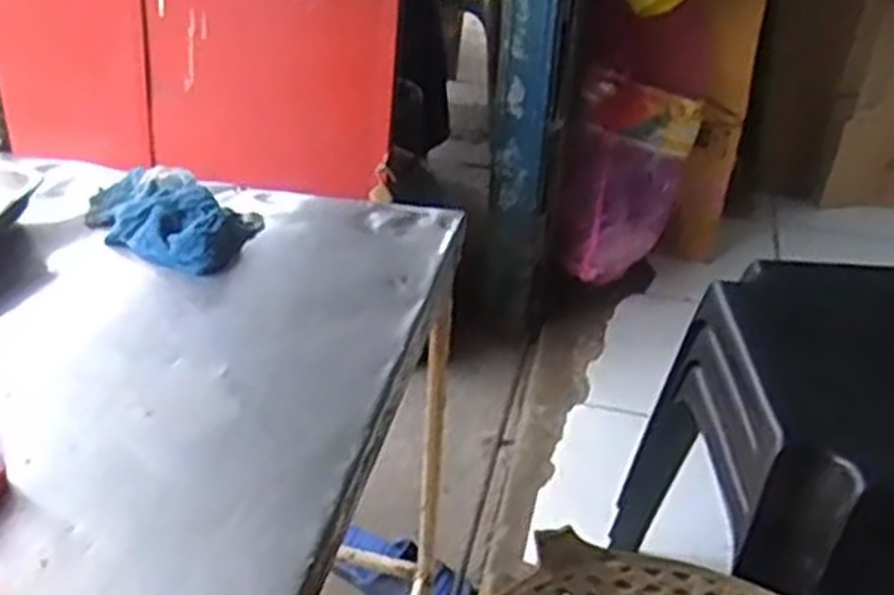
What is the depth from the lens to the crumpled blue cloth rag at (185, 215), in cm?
95.6
